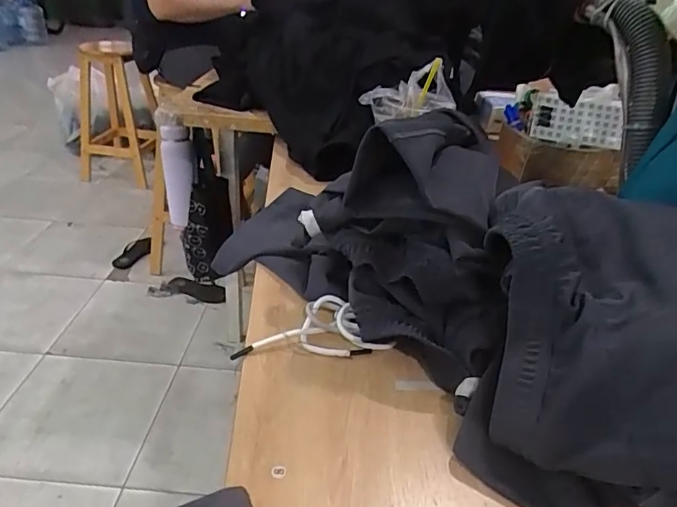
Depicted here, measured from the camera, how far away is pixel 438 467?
40.3cm

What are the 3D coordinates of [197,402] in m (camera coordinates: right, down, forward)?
(-0.378, 0.403, 1.382)

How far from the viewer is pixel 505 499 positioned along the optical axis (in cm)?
38.2

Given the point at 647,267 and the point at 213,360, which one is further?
the point at 213,360

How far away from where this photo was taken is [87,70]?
239.6 centimetres

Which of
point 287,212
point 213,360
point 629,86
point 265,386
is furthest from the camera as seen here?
point 213,360

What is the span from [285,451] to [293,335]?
0.13 metres

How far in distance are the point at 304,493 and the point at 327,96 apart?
2.547 ft

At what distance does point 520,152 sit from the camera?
0.82 metres

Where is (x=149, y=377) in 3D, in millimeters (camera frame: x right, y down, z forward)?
(-548, 358, 1488)

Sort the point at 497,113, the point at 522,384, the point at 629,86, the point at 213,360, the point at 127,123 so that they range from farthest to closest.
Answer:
the point at 127,123
the point at 213,360
the point at 497,113
the point at 629,86
the point at 522,384

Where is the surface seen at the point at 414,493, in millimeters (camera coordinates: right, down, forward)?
(57, 180, 384)

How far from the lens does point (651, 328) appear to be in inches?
14.53

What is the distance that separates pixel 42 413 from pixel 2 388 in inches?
8.44

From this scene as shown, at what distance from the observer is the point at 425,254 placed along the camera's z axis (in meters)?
0.49

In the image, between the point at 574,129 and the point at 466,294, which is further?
the point at 574,129

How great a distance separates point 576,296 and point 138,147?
260.2 cm

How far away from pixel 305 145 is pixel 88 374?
3.321 feet

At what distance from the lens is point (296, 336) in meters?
0.52

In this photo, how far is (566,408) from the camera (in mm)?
366

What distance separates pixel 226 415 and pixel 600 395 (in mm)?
1156

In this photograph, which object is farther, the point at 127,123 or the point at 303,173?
the point at 127,123

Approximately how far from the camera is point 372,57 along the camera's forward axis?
3.048ft
